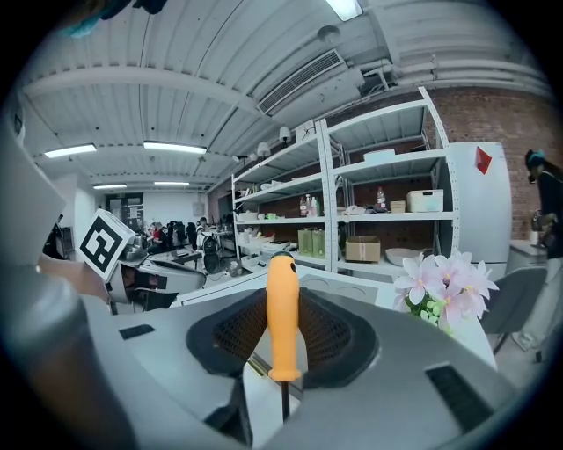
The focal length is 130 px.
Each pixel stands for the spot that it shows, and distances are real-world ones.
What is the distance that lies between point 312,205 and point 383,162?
777 mm

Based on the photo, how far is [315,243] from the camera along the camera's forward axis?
133.0 centimetres

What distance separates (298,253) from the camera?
149.8 centimetres

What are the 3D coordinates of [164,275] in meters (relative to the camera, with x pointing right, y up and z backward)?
(-0.156, -0.067, -0.136)

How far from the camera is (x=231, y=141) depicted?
2703 mm

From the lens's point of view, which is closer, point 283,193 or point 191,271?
point 191,271

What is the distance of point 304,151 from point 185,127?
2.380 metres

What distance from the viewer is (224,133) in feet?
7.643

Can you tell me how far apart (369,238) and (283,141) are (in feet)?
5.164

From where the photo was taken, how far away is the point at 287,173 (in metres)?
2.304

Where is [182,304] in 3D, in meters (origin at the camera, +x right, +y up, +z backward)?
(-0.327, -0.260, -0.338)

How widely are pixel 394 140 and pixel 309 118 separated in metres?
1.272

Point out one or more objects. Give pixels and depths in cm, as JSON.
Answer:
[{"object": "orange screwdriver", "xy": [282, 295], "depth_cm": 9.5}]

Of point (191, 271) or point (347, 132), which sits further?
point (347, 132)

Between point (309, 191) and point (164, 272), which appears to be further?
point (309, 191)

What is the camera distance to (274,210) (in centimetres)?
264.8

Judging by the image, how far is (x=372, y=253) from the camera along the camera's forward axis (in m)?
0.953

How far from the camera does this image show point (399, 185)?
45.90 inches
